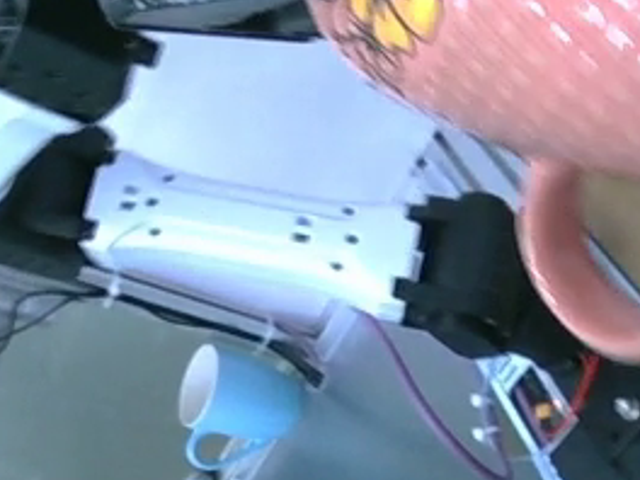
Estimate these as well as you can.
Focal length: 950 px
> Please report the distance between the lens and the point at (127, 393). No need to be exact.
41 in.
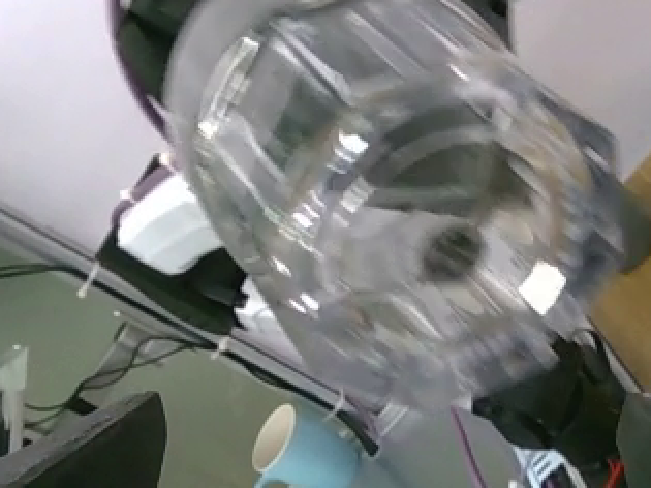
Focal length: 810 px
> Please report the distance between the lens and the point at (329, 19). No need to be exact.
6 in.
